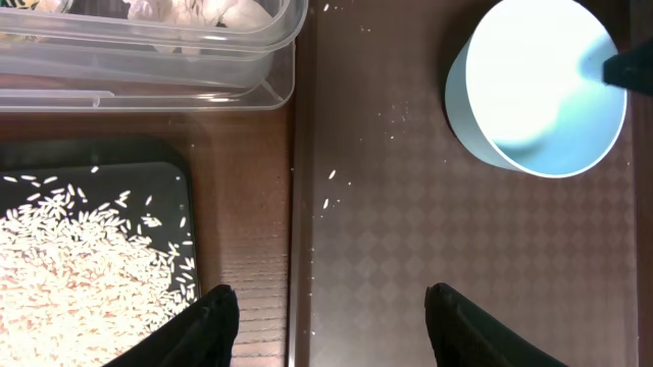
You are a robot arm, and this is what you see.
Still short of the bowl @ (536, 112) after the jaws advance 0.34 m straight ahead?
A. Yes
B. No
B

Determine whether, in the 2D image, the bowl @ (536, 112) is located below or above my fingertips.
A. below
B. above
B

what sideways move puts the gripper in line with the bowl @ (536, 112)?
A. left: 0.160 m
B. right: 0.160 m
B

